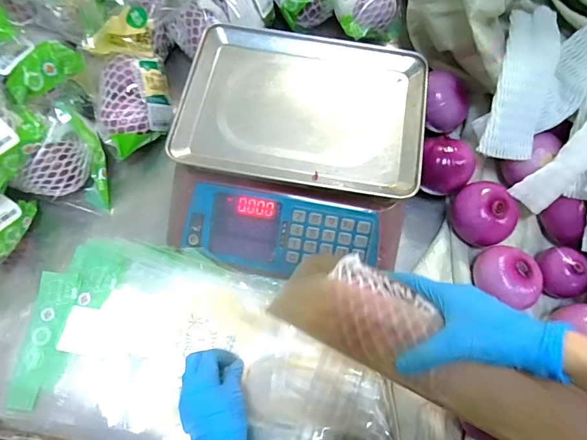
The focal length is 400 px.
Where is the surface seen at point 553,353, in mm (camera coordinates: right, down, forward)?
(209, 107, 320)

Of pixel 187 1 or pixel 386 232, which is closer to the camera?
pixel 386 232

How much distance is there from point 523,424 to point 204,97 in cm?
53.1

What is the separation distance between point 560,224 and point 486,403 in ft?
1.100

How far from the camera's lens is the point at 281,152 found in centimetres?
55.1

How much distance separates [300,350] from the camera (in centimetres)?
53.2

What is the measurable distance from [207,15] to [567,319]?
0.695m

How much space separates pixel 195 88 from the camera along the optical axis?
567mm

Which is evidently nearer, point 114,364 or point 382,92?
point 114,364

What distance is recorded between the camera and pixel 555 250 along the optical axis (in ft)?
1.809

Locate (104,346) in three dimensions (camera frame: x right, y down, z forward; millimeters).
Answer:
(-255, 170, 536)

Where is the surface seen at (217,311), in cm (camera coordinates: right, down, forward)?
(-10.6, 12.8, 55.8)

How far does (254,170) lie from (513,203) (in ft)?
1.163

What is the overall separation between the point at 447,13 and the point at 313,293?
17.45 inches

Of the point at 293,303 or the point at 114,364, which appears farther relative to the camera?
the point at 114,364

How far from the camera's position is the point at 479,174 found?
2.076 ft

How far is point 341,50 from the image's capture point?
61.9cm

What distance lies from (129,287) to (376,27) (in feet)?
1.948

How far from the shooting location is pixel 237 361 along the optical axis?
508 mm

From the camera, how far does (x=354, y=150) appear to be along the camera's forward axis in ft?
1.815

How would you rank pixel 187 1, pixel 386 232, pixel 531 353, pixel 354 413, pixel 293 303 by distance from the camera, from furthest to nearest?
pixel 187 1, pixel 386 232, pixel 354 413, pixel 293 303, pixel 531 353

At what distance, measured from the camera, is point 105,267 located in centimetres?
58.0

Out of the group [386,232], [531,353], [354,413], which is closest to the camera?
[531,353]
